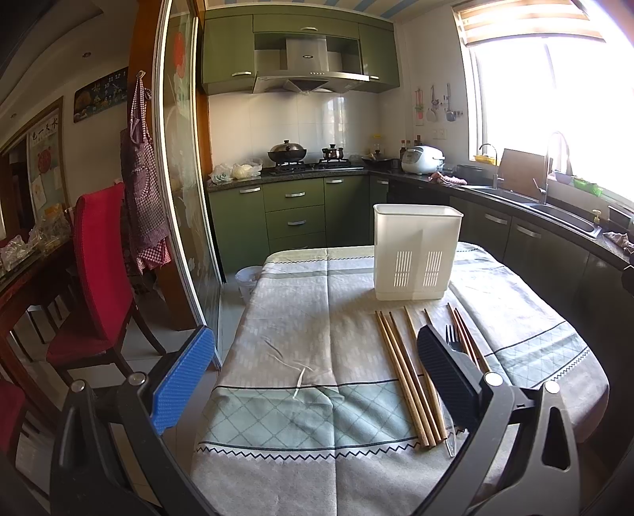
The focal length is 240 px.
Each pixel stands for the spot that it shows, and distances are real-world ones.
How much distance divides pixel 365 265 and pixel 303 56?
6.590 feet

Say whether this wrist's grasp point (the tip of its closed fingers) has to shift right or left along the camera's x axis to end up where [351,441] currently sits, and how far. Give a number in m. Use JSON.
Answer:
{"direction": "right", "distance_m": 0.037}

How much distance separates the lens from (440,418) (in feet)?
0.645

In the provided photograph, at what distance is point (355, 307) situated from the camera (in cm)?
40.4

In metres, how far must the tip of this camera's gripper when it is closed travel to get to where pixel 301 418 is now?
0.166

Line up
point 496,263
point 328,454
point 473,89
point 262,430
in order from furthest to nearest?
point 473,89
point 496,263
point 262,430
point 328,454

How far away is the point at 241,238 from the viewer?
180.2 cm

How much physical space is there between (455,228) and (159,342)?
149.3cm

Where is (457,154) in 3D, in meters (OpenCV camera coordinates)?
(1.106, -0.820, 1.539)

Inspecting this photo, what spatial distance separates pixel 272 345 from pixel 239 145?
2115 mm

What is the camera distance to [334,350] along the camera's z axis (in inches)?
12.55

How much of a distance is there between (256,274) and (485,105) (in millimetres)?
2163

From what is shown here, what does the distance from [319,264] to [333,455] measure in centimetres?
41.6

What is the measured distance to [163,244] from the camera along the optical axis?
1.114 metres

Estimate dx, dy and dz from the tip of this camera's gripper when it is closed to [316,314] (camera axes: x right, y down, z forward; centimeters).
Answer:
(0.2, 5.5, 26.3)

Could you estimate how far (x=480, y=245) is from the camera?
97.5cm

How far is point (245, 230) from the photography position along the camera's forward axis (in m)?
1.784

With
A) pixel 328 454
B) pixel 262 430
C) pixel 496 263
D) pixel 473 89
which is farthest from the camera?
pixel 473 89

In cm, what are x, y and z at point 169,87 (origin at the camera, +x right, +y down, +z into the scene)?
(-62.5, -74.1, 70.7)

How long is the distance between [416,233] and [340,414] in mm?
272

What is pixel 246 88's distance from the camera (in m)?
1.711

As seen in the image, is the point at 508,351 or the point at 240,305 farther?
the point at 240,305

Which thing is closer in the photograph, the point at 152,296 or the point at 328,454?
the point at 328,454

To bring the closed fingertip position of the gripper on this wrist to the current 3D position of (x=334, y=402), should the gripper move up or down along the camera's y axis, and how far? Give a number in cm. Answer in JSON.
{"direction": "down", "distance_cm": 12.5}

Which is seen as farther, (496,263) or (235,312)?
(235,312)

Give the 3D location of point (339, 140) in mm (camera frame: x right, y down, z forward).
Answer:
(242, -1188, 2222)

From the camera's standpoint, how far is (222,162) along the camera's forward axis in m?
1.994
